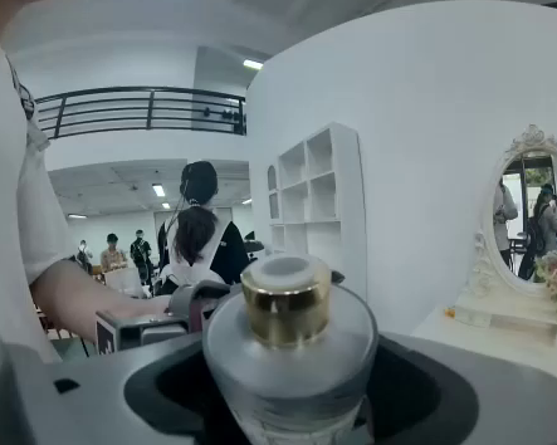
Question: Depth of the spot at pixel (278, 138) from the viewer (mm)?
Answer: I'd estimate 2134 mm.

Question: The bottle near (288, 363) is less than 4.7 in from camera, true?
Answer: Yes

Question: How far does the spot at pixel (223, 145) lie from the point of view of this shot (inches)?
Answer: Roughly 112.1 in.

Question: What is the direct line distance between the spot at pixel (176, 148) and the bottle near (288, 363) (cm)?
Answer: Looks like 311.0 cm.

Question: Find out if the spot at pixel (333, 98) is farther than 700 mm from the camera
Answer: Yes

